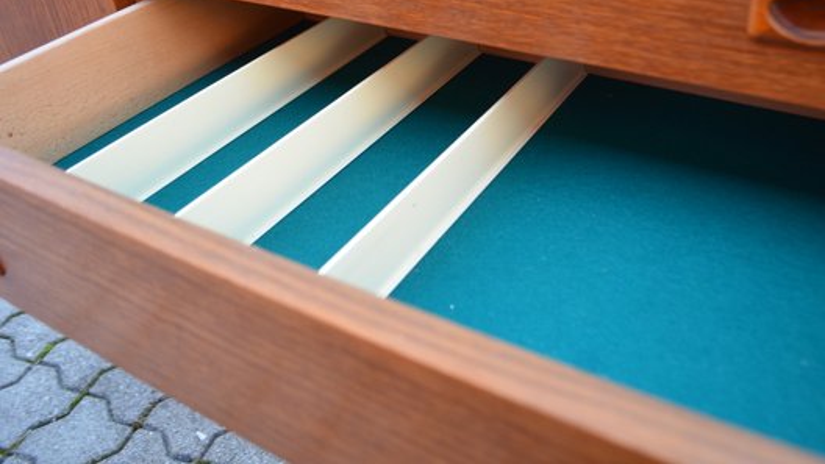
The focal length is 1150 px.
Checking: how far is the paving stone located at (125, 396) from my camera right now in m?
Approximately 1.95 m
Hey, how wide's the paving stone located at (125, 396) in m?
Approximately 0.10 m
